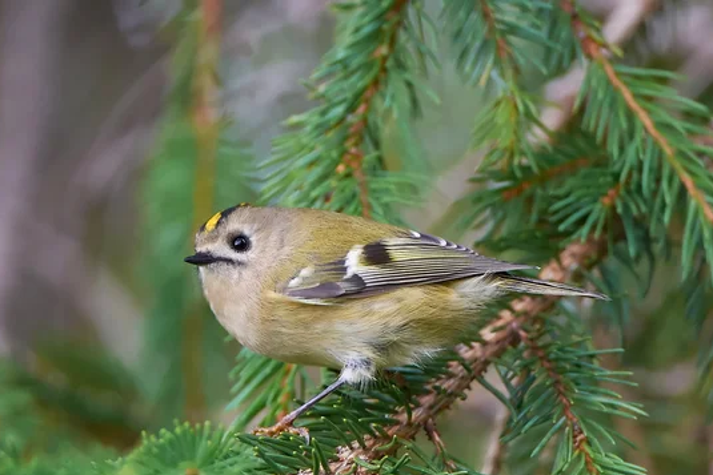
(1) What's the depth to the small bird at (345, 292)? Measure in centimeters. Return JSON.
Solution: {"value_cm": 25.6}
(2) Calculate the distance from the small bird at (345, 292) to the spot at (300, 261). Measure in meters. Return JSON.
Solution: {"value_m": 0.015}
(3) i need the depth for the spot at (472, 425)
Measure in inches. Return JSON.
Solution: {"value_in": 12.7}
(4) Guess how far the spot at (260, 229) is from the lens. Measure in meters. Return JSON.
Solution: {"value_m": 0.265}
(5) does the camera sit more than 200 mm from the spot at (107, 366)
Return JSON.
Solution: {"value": true}
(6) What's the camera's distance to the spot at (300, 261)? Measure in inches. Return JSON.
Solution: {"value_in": 10.4}
